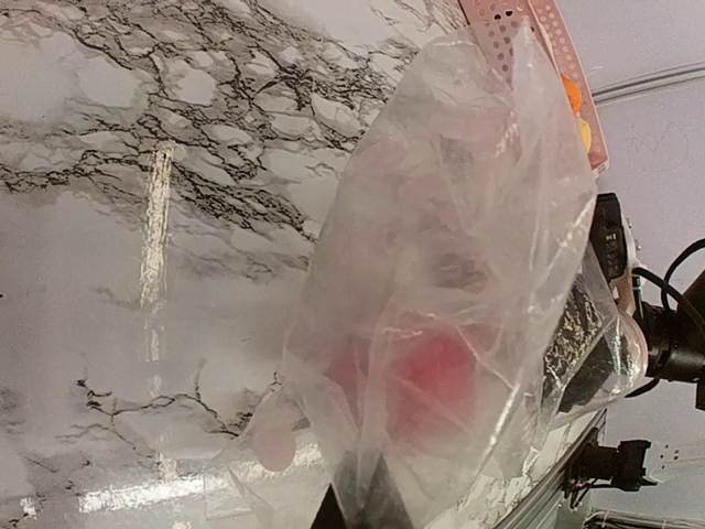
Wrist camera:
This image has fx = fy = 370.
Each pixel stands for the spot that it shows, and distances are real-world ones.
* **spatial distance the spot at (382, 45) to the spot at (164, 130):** 7 in
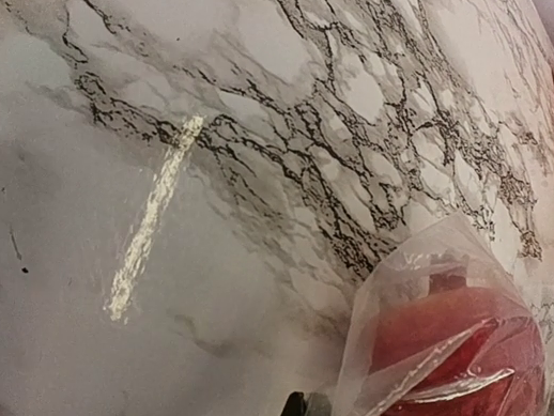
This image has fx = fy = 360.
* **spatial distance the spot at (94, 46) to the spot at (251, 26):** 2 in
